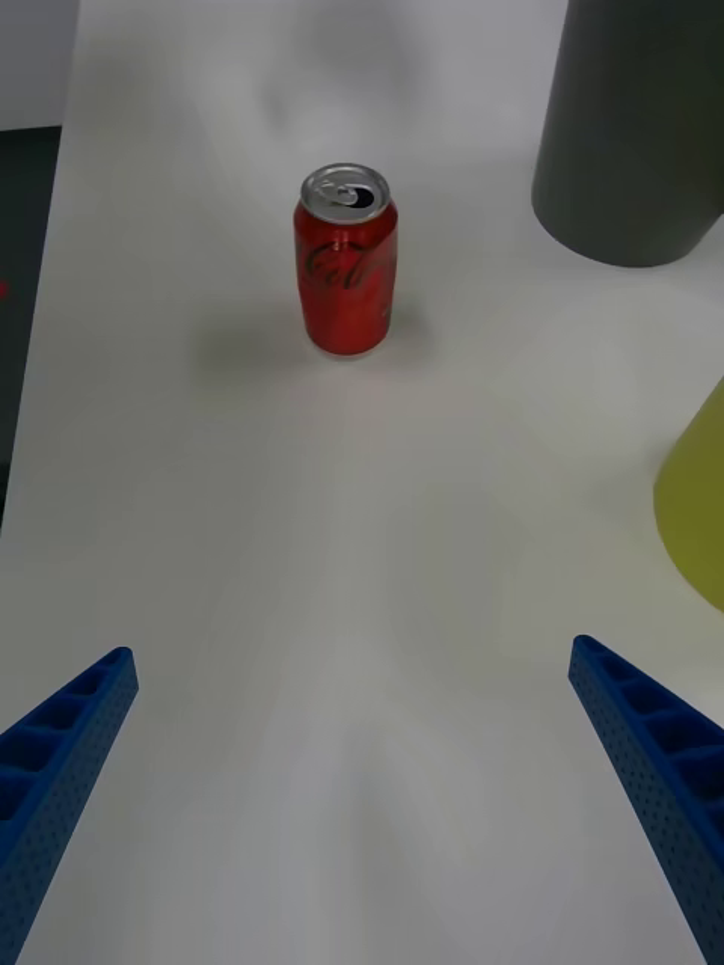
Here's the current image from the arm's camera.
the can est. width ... 0.066 m.
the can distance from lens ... 0.355 m.
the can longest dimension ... 0.127 m.
